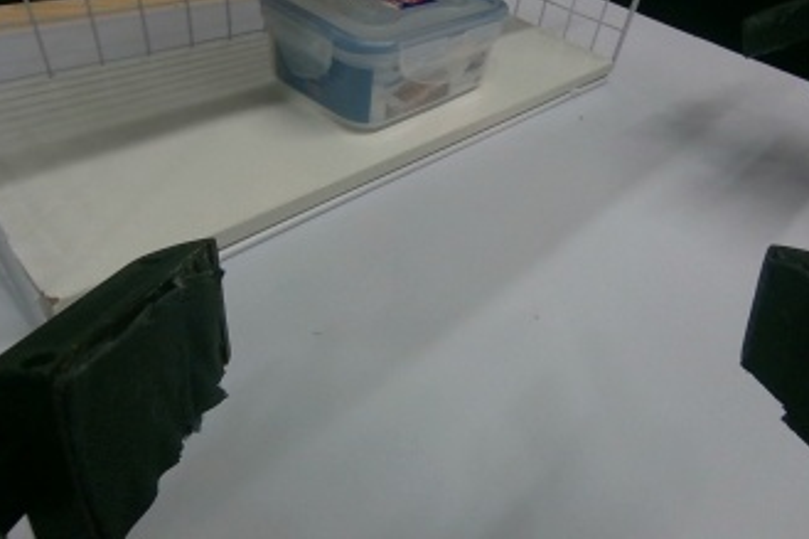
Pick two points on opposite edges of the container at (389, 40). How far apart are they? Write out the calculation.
Actual size ≈ 13.8 cm
Edge pixels: (273, 68), (510, 15)
Apparent size = sqrt((510 - 273)^2 + (68 - 15)^2) = 243 px
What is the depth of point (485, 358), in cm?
20.5
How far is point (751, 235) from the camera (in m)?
0.294
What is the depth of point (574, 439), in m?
0.185
